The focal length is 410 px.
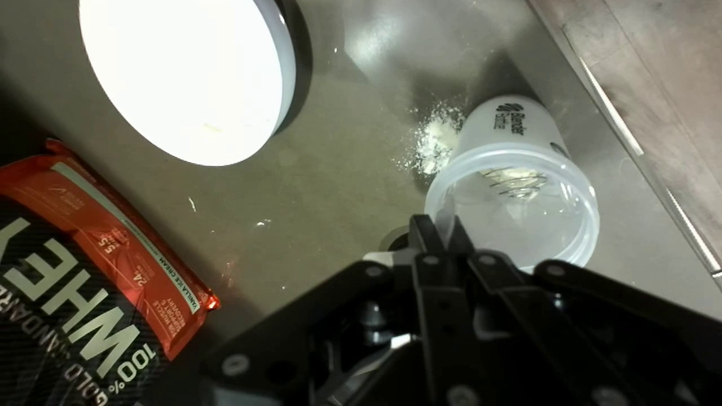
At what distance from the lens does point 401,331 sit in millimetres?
126

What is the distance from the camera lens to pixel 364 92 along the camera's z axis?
344 millimetres

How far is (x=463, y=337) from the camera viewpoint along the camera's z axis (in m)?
0.09

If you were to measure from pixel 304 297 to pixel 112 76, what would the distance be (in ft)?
1.00

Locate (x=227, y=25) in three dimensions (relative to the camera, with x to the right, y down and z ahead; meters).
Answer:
(-0.093, -0.122, 0.283)

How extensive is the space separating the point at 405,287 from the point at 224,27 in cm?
24.4

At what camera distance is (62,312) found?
0.39m

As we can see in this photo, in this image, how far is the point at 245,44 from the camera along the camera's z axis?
0.29m

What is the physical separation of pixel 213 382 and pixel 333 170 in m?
0.32

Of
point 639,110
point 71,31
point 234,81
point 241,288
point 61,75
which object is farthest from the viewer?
point 639,110

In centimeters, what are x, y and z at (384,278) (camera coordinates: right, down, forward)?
(0.6, 2.1, 11.7)

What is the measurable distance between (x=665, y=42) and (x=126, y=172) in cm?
116.8

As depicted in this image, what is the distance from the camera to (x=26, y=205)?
405mm

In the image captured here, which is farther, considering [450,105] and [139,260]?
[139,260]

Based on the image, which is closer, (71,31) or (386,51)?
(386,51)

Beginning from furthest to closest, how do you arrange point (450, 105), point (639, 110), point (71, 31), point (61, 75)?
point (639, 110) → point (61, 75) → point (71, 31) → point (450, 105)

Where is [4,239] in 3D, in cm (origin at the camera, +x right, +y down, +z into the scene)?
(-32.7, 3.3, 37.8)

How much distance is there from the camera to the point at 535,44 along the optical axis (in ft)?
0.96

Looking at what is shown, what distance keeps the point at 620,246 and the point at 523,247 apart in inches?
5.94

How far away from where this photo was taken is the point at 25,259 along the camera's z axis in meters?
0.38

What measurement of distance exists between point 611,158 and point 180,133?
341 millimetres

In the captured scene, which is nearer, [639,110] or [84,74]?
[84,74]

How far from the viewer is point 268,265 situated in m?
0.48
